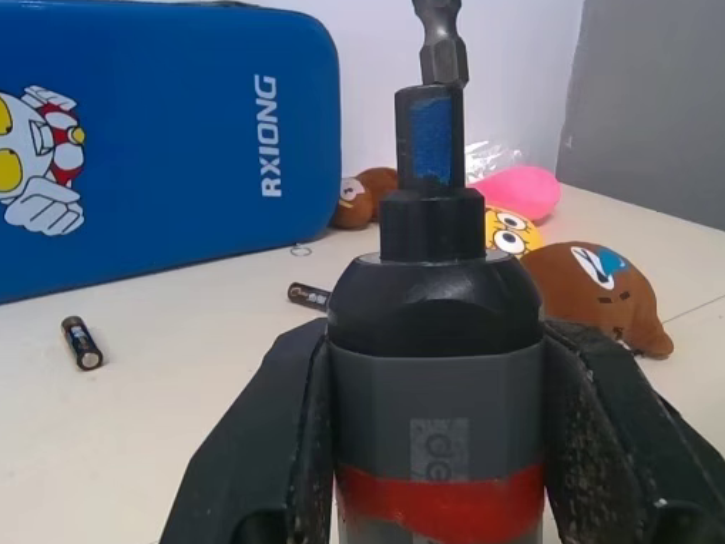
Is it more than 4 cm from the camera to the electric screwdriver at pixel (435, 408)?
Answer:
yes
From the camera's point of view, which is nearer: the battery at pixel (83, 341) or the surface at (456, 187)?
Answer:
surface at (456, 187)
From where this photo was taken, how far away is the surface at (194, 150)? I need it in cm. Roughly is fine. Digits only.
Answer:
42
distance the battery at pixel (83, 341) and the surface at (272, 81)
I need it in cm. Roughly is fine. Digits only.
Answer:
24
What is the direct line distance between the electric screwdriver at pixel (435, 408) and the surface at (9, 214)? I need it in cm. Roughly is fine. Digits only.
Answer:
38
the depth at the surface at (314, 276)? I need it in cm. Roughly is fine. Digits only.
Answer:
45
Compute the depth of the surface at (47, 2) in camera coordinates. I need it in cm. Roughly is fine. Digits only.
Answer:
35
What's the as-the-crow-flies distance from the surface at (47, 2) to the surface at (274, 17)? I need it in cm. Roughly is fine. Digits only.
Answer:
15
